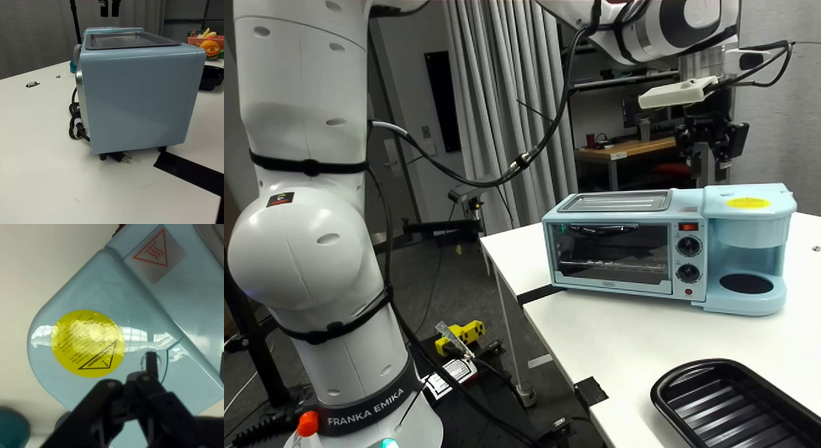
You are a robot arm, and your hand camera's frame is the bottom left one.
Give your best guess for how wide the yellow sticker seen at (88,343) is. Answer: 0.065 m.
Report the depth value at the yellow sticker seen at (88,343). Answer: 0.200 m.
